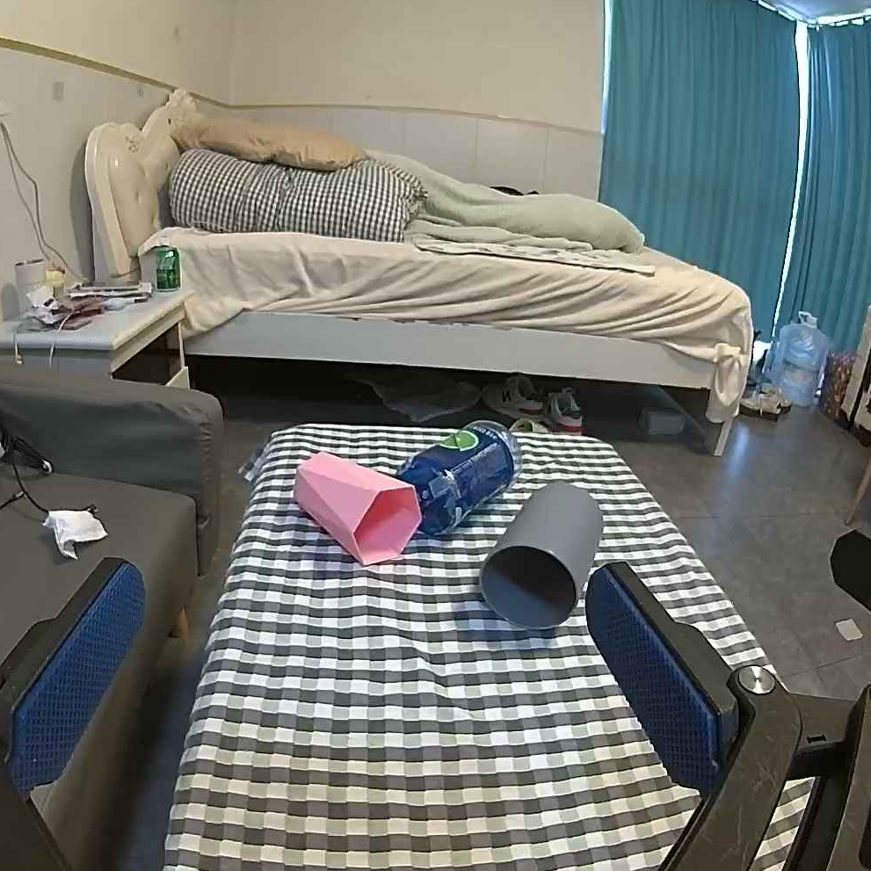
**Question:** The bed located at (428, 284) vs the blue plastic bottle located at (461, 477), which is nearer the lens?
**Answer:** The blue plastic bottle sits closer.

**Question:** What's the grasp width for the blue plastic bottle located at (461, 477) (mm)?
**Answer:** 64mm or so.

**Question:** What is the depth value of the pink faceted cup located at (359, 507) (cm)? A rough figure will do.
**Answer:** About 39cm.

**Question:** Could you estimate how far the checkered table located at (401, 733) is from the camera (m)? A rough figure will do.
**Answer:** Maybe 0.27m.

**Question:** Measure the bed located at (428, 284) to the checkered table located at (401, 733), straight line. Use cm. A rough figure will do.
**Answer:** ~136cm

